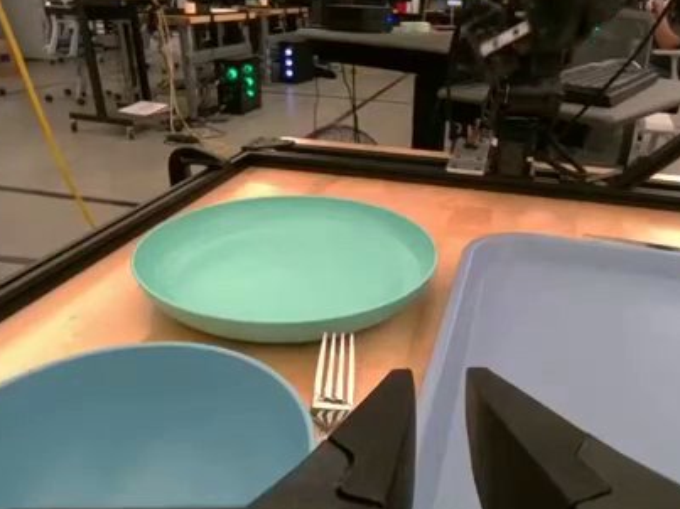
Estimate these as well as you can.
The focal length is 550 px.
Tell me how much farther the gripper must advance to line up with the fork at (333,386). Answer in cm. 22.4 cm
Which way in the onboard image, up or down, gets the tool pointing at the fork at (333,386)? down
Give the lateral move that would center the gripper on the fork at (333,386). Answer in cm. left 4.5 cm
